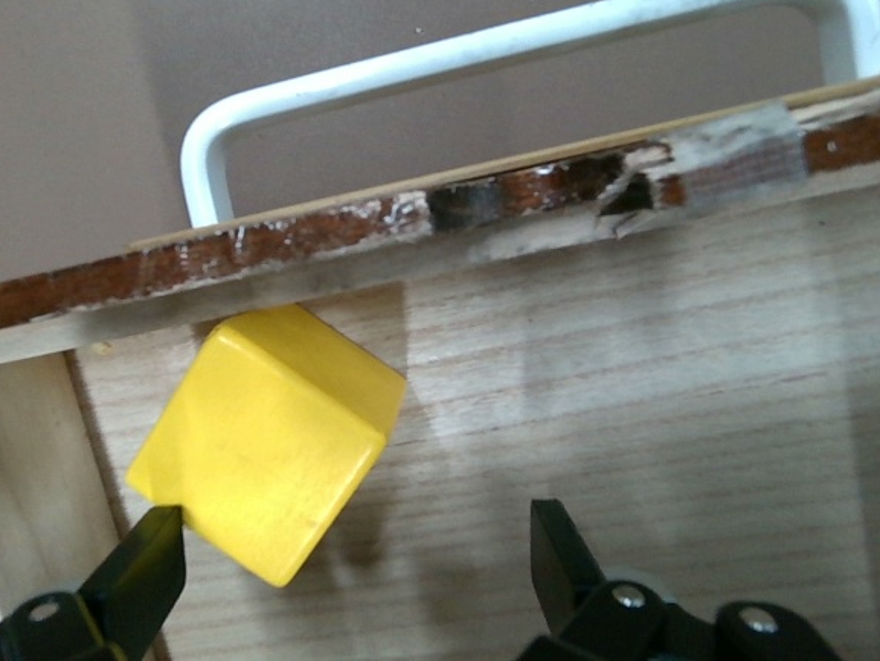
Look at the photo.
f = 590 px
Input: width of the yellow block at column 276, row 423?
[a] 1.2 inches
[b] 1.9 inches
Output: [b] 1.9 inches
